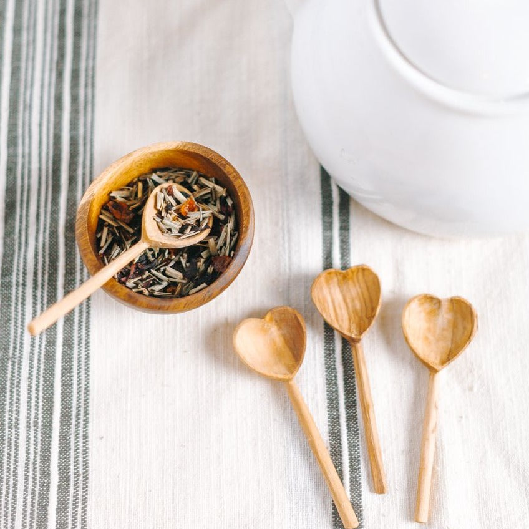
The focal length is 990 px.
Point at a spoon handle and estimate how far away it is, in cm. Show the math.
Pixel: (427, 451)
Edge pixels: (421, 522), (435, 371)
Apparent size = sqrt((435 - 421)**2 + (522 - 371)**2) = 152 px
Real size ~ 6.7 cm
Depth = focal length * real size / apparent size = 990 * 6.7 / 152 = 43.6 cm
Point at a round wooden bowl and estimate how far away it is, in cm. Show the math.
Pixel: (146, 165)
Edge pixels: (82, 257), (241, 179)
Apparent size = sqrt((241 - 82)**2 + (257 - 179)**2) = 177 px
Real size ~ 7.7 cm
Depth = focal length * real size / apparent size = 990 * 7.7 / 177 = 43.1 cm
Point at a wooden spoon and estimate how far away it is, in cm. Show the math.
Pixel: (434, 352)
Edge pixels: (421, 522), (440, 299)
Apparent size = sqrt((440 - 421)**2 + (522 - 299)**2) = 224 px
Real size ~ 10.1 cm
Depth = focal length * real size / apparent size = 990 * 10.1 / 224 = 44.6 cm
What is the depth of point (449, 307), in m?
0.448
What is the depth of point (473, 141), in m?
0.363
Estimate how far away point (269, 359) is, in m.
0.447
